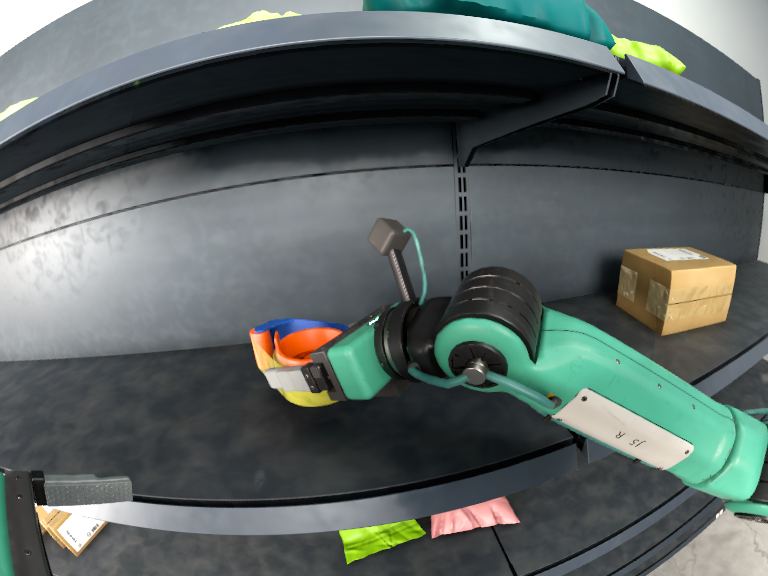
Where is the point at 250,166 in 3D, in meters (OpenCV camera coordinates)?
(-0.204, -0.185, 0.480)

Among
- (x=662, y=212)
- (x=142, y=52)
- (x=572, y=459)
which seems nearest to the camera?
(x=142, y=52)

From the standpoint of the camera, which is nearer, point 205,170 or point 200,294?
point 205,170

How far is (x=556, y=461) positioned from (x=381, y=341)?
0.702ft

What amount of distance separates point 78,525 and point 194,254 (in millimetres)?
663

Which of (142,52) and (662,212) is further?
(662,212)

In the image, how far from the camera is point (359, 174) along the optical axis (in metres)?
0.51

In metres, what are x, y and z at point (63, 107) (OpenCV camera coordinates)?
(-0.189, -0.106, 0.121)

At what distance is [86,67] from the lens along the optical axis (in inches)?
14.17

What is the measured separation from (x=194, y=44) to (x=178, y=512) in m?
0.37

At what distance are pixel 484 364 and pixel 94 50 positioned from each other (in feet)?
2.47

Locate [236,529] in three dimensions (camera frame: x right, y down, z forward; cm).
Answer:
(-13.3, 21.8, 24.0)

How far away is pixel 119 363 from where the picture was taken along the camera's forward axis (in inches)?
19.54

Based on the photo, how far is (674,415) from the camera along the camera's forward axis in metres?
0.18

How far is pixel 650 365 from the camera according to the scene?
0.20 metres

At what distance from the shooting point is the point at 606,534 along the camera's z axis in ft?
1.46

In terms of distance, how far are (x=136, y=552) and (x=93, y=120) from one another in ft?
2.54

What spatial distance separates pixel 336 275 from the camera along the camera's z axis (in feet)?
1.82

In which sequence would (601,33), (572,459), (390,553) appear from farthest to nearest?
(390,553) > (572,459) > (601,33)

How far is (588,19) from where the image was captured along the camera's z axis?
0.18 m

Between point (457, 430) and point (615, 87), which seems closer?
point (615, 87)

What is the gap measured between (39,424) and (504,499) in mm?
821

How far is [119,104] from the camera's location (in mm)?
165
